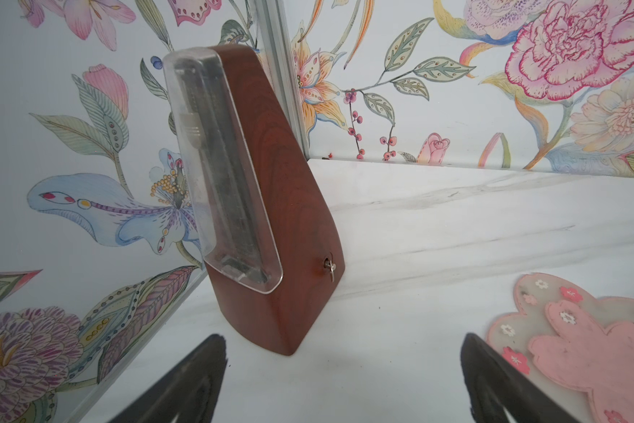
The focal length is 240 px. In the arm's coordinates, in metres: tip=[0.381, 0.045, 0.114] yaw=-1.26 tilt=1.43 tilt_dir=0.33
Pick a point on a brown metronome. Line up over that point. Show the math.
Brown metronome: at (262, 187)
Going straight down, the gripper lands: below the image
Error right in the image ~ -0.047 m
Error up in the image ~ 0.086 m
Image right, in the arm's axes = (cos(yaw), sin(yaw)) = (cos(-1.26), sin(-1.26)) = (0.306, -0.952)
Image up, in the arm's axes = (-sin(yaw), cos(yaw)) = (0.952, 0.306)
Move = error right * image right + error up * image up = -0.047 * (0.306, -0.952) + 0.086 * (0.952, 0.306) = (0.067, 0.071) m
Target = tip + move = (0.381, 0.045) + (0.067, 0.071) = (0.448, 0.116) m
Distance to move = sqrt(0.067**2 + 0.071**2) = 0.098 m
Lined up already (within 0.02 m)? 0.098 >= 0.02, so no
